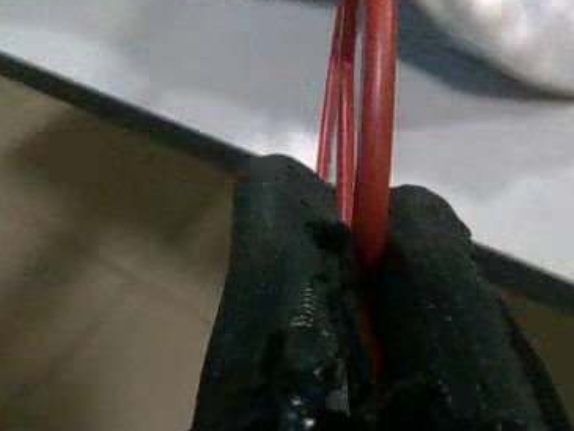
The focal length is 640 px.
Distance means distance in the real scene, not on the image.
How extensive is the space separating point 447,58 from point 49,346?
2.834 feet

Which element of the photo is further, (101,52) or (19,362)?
(19,362)

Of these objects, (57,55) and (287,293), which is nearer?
(287,293)

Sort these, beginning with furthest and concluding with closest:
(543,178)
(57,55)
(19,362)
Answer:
(19,362) > (57,55) > (543,178)

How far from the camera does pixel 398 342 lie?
63 mm

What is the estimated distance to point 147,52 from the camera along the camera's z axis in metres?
0.276

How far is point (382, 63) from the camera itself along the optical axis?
7.0cm

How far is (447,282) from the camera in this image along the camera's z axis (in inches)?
2.62

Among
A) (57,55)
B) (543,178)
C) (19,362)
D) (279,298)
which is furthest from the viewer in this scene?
(19,362)

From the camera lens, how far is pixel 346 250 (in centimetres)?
7.1

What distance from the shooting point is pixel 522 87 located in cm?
25.2

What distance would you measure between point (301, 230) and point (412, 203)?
0.017 meters

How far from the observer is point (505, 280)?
20.6 cm

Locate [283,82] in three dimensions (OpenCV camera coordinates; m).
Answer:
(-0.002, -0.055, 0.259)

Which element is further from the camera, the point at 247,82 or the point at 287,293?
the point at 247,82

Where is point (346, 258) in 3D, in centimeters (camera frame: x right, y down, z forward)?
(0.6, 0.5, 7.0)

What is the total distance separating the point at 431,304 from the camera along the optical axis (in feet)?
0.211

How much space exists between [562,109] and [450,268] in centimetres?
20.1

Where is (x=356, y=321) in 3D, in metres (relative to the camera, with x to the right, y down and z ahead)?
(0.007, 0.010, 0.065)

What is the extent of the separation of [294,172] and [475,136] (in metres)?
0.169

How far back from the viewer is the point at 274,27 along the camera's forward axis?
0.935 feet

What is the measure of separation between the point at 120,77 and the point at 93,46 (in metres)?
0.029

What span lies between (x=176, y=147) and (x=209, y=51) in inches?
2.06
